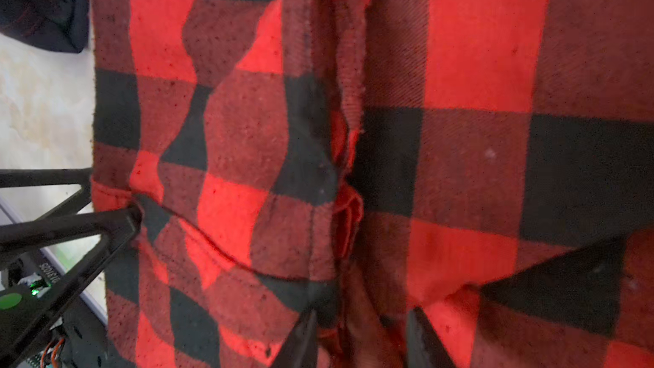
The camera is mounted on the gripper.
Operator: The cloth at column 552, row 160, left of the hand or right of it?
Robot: Should be right.
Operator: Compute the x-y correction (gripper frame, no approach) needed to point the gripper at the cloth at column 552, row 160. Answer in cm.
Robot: Move 5.9 cm to the right and 4.9 cm up.
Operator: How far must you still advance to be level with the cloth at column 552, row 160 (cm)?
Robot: 1.4 cm ahead.
